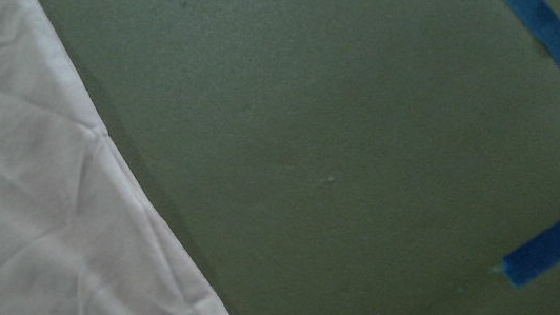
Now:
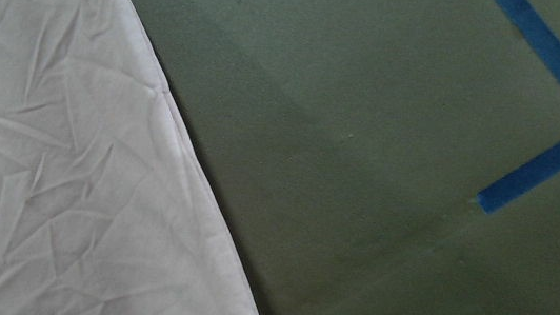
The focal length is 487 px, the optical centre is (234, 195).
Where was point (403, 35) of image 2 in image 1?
[397, 50]
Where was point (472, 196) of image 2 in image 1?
[495, 263]
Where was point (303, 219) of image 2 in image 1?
[269, 293]
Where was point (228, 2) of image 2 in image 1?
[170, 5]
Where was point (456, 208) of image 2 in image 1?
[474, 278]
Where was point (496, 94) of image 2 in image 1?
[519, 127]
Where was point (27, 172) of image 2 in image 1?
out of view
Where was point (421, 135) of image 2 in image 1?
[424, 180]
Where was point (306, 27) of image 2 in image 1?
[272, 39]
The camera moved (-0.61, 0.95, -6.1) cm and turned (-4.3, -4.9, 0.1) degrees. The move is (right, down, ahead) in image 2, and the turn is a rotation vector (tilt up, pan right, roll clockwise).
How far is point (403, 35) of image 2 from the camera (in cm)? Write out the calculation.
In image 1: (397, 50)
Lens distortion: small
Corrected for the turn = (397, 50) rotated by (4.3, 4.9, -0.1) degrees = (450, 3)
Disparity in x = 450 - 403 = 47 px
Pixels from centre = 450 - 234 = 216 px
Depth = (focal length * move right - pixels from centre * move ahead) / disparity = (487 * (-0.61) - 216 * (-6.1)) / 47 = (-297.07 - (-1317.6)) / 47 = 1020.53 / 47 = 21.7 cm
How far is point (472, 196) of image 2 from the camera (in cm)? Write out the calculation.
In image 1: (495, 263)
Lens distortion: small
Corrected for the turn = (495, 263) rotated by (4.3, 4.9, -0.1) degrees = (549, 228)
Disparity in x = 549 - 472 = 77 px
Pixels from centre = 549 - 234 = 315 px
Depth = (focal length * move right - pixels from centre * move ahead) / disparity = (487 * (-0.61) - 315 * (-6.1)) / 77 = (-297.07 - (-1921.5)) / 77 = 1624.43 / 77 = 21.1 cm
